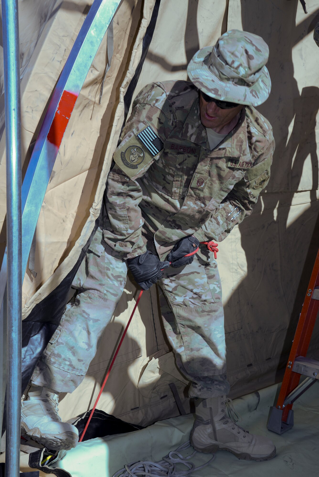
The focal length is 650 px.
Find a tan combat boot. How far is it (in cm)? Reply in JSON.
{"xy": [226, 433], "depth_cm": 285.1}
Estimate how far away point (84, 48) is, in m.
1.991
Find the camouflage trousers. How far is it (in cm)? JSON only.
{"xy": [177, 314], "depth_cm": 275.3}
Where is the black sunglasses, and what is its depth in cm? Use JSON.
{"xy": [218, 102], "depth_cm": 228.8}
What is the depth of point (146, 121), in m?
2.342
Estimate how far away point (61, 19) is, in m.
2.104
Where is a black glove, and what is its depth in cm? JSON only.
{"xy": [146, 269], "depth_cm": 255.5}
